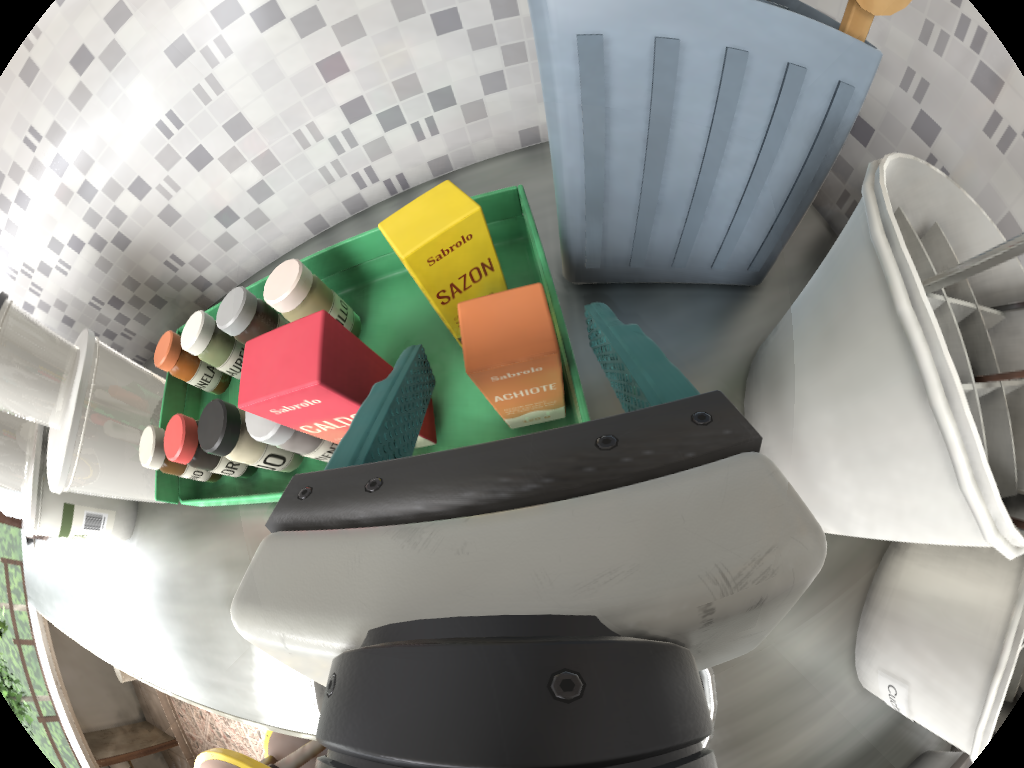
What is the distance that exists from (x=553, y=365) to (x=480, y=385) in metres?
0.037

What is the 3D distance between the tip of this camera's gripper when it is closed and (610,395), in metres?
0.125

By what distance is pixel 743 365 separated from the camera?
26.3cm

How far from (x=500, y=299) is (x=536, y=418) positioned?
0.110m

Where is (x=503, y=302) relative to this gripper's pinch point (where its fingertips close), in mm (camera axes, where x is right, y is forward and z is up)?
(-1, -14, 19)

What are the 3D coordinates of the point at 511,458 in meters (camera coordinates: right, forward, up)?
(0.000, 0.071, -0.015)

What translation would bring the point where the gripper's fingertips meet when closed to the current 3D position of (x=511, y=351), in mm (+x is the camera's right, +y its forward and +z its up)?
(2, -23, -6)

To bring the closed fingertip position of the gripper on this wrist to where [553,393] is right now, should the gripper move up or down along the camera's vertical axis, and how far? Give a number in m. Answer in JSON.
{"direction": "down", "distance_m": 0.026}

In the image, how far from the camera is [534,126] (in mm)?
370

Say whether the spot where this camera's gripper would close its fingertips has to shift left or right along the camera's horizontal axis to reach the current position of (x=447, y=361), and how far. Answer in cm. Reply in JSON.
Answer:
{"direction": "left", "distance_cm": 5.2}

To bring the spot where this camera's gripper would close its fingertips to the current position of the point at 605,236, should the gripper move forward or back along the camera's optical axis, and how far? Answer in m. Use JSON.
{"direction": "forward", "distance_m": 0.063}

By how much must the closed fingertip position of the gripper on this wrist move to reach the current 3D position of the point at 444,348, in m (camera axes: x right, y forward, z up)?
(-0.056, 0.124, 0.011)

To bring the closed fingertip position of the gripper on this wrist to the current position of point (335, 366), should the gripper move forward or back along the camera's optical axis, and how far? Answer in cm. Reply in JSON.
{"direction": "back", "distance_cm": 2.7}

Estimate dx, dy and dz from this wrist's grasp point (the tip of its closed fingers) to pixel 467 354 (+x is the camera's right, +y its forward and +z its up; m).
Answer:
(-0.018, -0.020, -0.007)

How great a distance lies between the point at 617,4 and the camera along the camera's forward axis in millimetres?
89

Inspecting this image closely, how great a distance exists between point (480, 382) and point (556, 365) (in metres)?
0.038

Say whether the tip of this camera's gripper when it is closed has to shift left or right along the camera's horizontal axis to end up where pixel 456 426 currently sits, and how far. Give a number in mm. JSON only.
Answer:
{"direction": "left", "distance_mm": 42}

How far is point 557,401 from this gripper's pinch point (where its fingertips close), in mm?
62

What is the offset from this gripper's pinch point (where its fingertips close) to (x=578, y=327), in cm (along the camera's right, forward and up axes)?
(5.9, 11.5, 2.8)

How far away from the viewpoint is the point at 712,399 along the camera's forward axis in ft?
0.231
